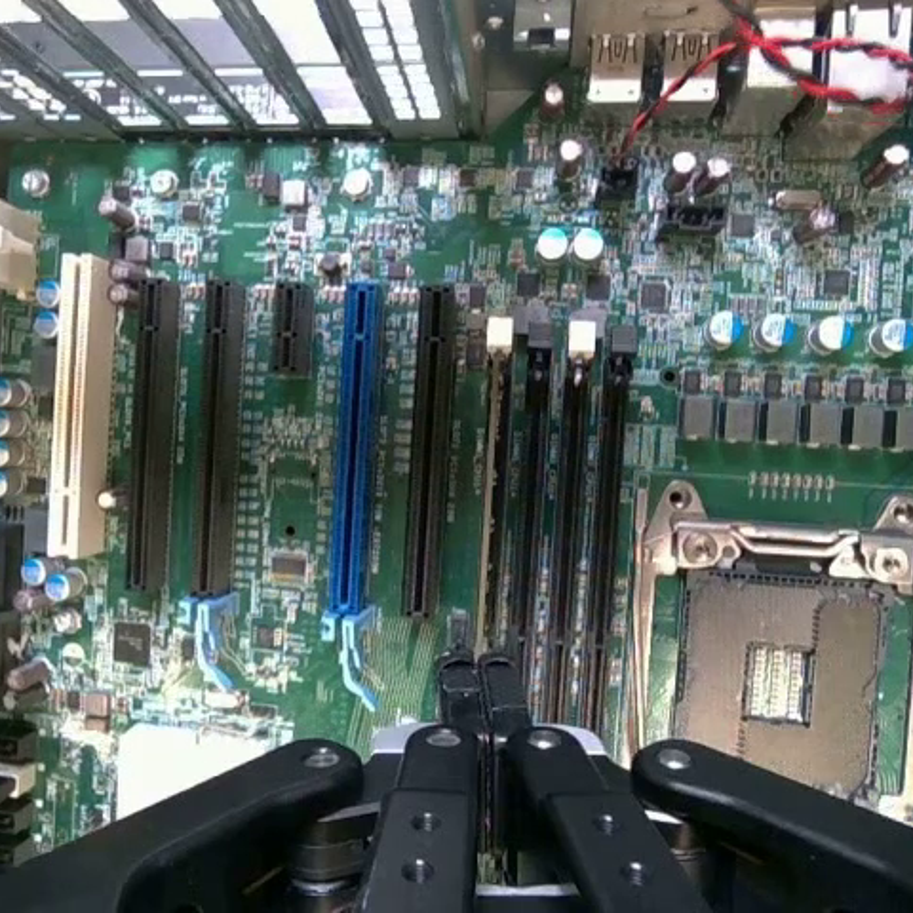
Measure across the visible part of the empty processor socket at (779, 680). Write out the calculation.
Physical size ≈ 4.9 cm
Opposite edges: (681, 669), (875, 692)
Apparent size = sqrt((875 - 681)^2 + (692 - 669)^2) = 195 px
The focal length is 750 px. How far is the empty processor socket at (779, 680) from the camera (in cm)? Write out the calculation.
Depth = focal length * physical size / apparent size = 750 * 4.9 / 195 = 18.8 cm
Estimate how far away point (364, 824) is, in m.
0.100
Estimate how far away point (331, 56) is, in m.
0.171
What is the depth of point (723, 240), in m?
0.199
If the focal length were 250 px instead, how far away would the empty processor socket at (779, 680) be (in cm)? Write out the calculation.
Depth = focal length * physical size / apparent size = 250 * 4.9 / 195 = 6.3 cm
